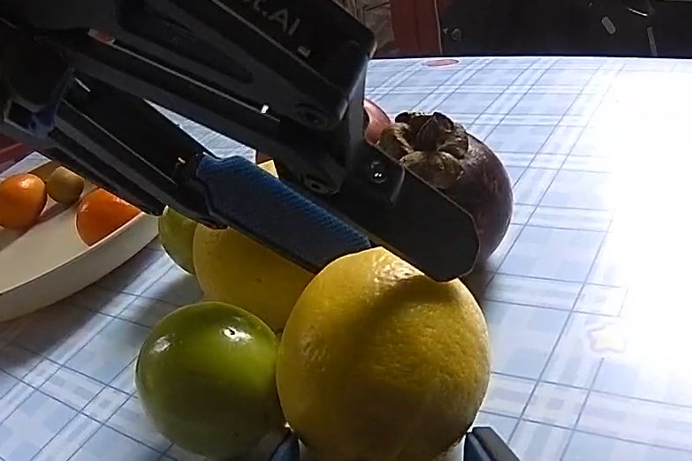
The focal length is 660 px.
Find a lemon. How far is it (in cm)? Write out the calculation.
Location: (383, 351)
Endpoints: (284, 328), (477, 410)
Apparent span = √((477 - 284)² + (410 - 328)²) = 210 px
Physical span ≈ 4.6 cm
Depth = focal length · physical span / apparent span = 660 · 4.6 / 210 = 14.5 cm
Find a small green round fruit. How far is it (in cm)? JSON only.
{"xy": [206, 364], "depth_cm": 17.4}
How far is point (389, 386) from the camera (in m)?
0.133
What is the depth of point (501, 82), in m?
0.419
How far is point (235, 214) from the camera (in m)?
0.183
